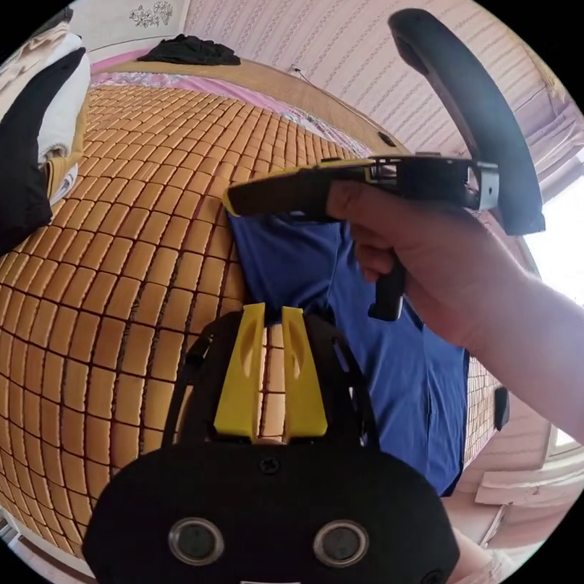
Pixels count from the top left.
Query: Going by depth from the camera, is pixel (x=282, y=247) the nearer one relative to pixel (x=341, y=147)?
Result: Yep
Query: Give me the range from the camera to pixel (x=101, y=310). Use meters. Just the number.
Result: 0.114
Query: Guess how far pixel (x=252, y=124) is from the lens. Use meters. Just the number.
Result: 0.320
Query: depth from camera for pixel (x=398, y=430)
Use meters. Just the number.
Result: 0.206
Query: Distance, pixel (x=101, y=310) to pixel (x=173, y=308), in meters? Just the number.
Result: 0.061
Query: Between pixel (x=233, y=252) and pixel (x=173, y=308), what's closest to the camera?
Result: pixel (x=173, y=308)
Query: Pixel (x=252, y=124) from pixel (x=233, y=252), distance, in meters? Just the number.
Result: 0.321
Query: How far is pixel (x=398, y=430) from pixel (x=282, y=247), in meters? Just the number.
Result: 0.271
